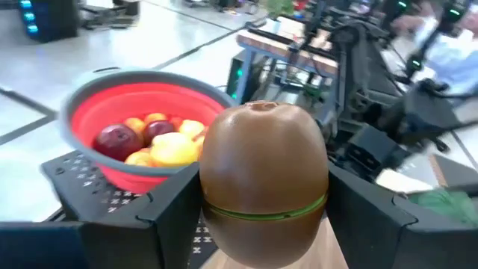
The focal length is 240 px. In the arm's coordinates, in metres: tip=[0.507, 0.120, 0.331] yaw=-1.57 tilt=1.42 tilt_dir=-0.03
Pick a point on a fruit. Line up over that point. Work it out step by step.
Fruit: at (116, 143)
Where the gripper would land: (262, 179)
Offset right in the image: about -0.119 m
Offset up in the image: about 0.120 m
Image right, in the arm's axes = (cos(yaw), sin(yaw)) = (cos(-1.57), sin(-1.57)) = (0.001, -1.000)
Image up, in the arm's axes = (-sin(yaw), cos(yaw)) = (1.000, 0.001)
Move = offset right * image right + offset up * image up = -0.119 * (0.001, -1.000) + 0.120 * (1.000, 0.001) = (0.120, 0.119) m
New position = tip + move = (0.507, 0.120) + (0.120, 0.119) = (0.627, 0.239) m
Distance to move = sqrt(0.120^2 + 0.119^2) = 0.169 m
Lined up to begin with (within 0.02 m)? 0.169 >= 0.02, so no
